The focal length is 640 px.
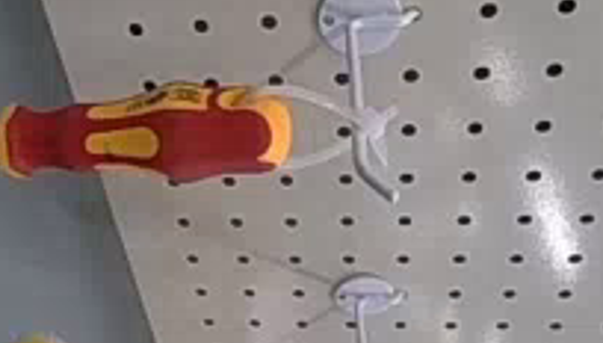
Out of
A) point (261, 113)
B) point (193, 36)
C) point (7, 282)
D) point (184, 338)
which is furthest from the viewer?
point (7, 282)

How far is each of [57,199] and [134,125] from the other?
0.720ft

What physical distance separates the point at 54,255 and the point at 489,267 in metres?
0.277

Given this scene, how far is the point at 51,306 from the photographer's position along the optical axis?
1.529 ft

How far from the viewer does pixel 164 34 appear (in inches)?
10.56

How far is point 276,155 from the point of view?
0.201 m

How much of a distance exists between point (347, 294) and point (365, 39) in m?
0.162

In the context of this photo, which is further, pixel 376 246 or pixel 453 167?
pixel 376 246

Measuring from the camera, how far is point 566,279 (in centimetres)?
35.8

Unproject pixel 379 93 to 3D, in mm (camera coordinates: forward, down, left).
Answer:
(284, -35, -33)

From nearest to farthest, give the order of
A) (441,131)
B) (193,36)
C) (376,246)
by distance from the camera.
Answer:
(193,36), (441,131), (376,246)

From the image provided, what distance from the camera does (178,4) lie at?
0.258m

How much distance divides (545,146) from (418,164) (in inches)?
2.20

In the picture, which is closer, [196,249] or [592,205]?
[592,205]

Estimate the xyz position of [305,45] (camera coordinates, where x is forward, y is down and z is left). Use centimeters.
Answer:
(26.9, -5.3, -0.1)

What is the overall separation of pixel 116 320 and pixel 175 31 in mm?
281

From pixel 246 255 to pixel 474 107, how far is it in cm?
14.7

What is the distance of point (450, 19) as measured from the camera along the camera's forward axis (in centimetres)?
25.9

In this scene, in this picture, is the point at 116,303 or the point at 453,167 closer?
the point at 453,167

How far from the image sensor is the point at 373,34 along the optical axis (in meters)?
0.262

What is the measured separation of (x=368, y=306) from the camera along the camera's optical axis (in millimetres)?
374

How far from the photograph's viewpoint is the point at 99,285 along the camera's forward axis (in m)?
0.446

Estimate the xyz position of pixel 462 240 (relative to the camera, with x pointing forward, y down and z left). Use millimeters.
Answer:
(342, 35, -81)
